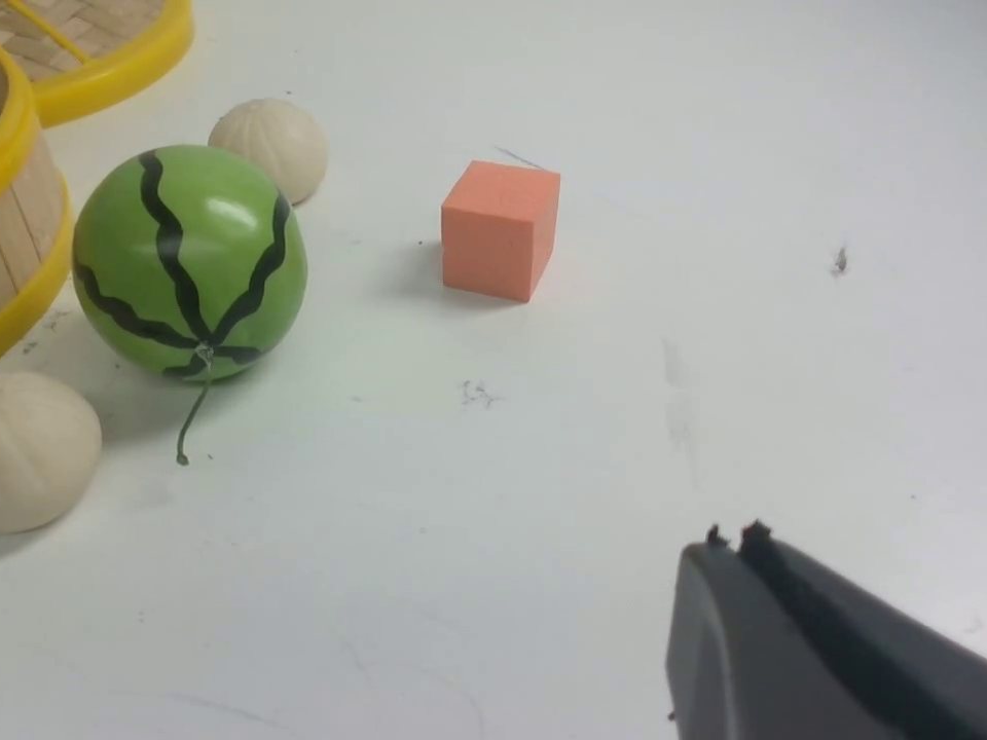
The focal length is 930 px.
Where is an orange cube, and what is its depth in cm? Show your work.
Pixel: (499, 207)
Endpoints: (487, 294), (506, 164)
Span in the image = √((506 - 487)² + (294 - 164)²) = 131 px
Real span ≈ 4.8 cm
Depth = focal length · real span / span in the image = 930 · 4.8 / 131 = 34.1 cm
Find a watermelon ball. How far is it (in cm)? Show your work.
Pixel: (188, 248)
Endpoints: (126, 162), (253, 363)
Span in the image = √((253 - 126)² + (363 - 162)²) = 238 px
Real span ≈ 7.2 cm
Depth = focal length · real span / span in the image = 930 · 7.2 / 238 = 28.1 cm
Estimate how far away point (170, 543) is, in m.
0.270
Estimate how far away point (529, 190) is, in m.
0.330
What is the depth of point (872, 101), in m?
0.417
